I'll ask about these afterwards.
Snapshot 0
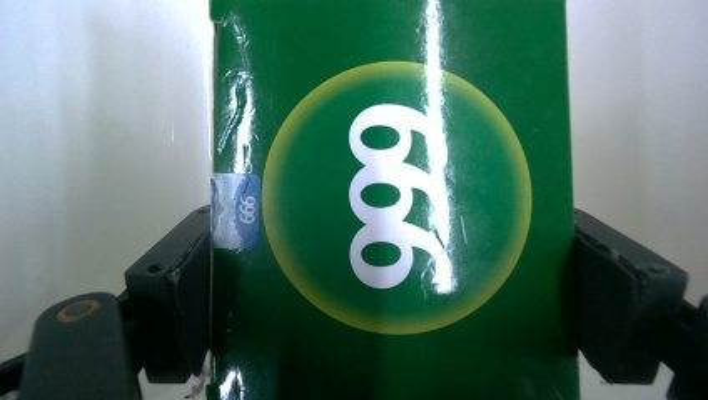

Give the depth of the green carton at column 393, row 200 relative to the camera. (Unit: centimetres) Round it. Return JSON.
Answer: {"estimate_cm": 8}
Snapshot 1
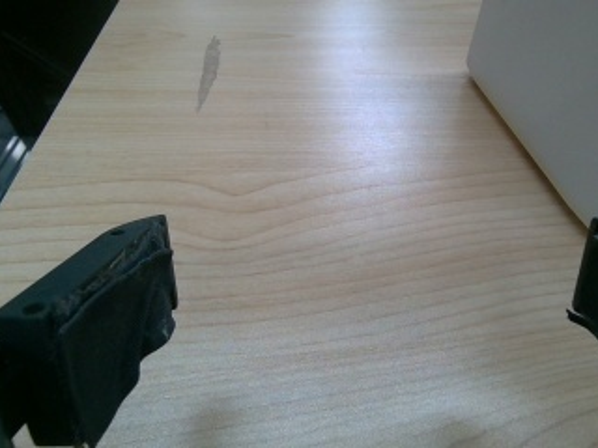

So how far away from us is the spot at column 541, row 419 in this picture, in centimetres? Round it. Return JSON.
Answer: {"estimate_cm": 11}
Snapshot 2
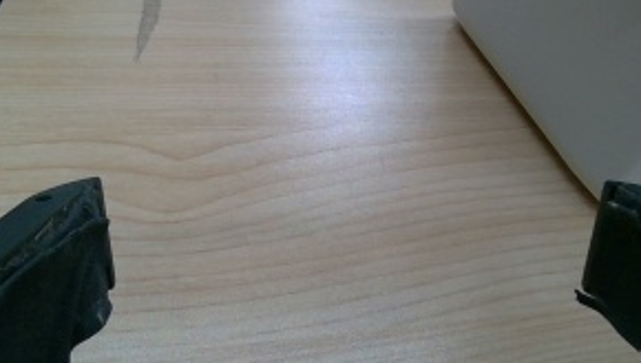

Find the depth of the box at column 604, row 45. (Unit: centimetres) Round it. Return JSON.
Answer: {"estimate_cm": 16}
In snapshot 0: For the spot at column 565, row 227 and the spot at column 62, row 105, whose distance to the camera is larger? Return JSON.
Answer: {"estimate": "spot at column 62, row 105"}
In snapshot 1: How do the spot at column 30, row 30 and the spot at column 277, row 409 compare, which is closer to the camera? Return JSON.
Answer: {"estimate": "spot at column 277, row 409"}
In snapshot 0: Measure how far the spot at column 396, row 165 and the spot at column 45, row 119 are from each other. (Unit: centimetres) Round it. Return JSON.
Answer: {"estimate_cm": 20}
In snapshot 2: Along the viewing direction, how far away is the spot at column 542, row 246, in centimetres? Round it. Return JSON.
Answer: {"estimate_cm": 16}
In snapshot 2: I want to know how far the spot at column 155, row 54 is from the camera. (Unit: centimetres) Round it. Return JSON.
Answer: {"estimate_cm": 21}
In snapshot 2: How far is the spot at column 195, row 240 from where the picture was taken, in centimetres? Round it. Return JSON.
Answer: {"estimate_cm": 15}
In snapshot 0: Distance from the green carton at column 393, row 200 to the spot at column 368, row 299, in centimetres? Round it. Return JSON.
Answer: {"estimate_cm": 2}
